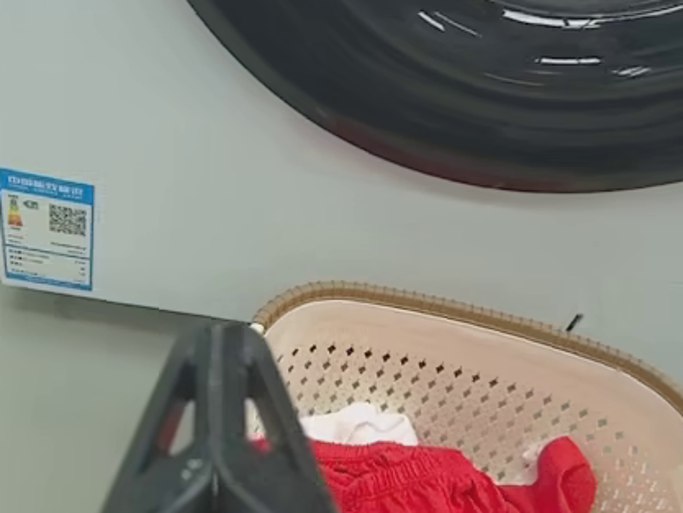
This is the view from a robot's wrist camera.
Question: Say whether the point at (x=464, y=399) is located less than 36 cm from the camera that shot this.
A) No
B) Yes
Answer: A)

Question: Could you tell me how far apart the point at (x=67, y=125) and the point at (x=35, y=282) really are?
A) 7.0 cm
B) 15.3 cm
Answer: B)

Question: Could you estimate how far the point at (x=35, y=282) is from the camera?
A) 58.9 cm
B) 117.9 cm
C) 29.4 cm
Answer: A)

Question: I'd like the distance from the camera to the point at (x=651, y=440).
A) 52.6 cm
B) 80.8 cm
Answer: A)

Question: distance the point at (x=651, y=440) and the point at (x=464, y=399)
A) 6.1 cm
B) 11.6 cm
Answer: B)

